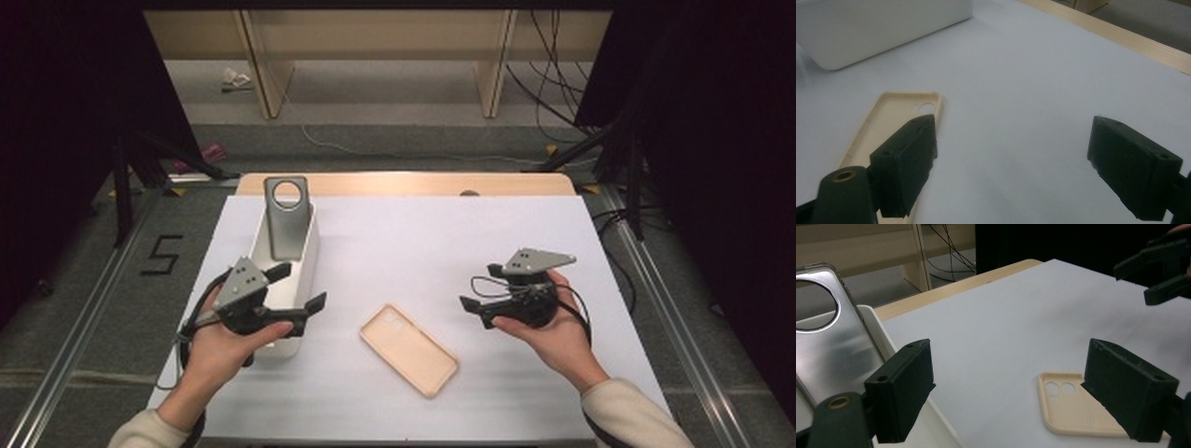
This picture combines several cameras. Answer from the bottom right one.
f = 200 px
Tell me which of the spot at pixel (819, 320) and the spot at pixel (1010, 257) is more distant from the lens.
(A) the spot at pixel (1010, 257) (B) the spot at pixel (819, 320)
=> A
Would the spot at pixel (1052, 387) be farther from the viewpoint than the spot at pixel (837, 259)?
(A) Yes (B) No
=> B
Tell me the distance from the viewpoint to the grey phone case at (829, 350).
(A) 8.5in (B) 13.3in (C) 5.5in
=> A
please estimate depth for the beige case at (1071, 409)
(A) 14.8in (B) 9.5in
=> B
Estimate depth: the spot at pixel (1157, 399).
(A) 2.5in (B) 1.4in
=> A
What's the distance from my viewpoint to the spot at pixel (874, 289)?
(A) 77.2in (B) 134.7in (C) 44.3in
=> A
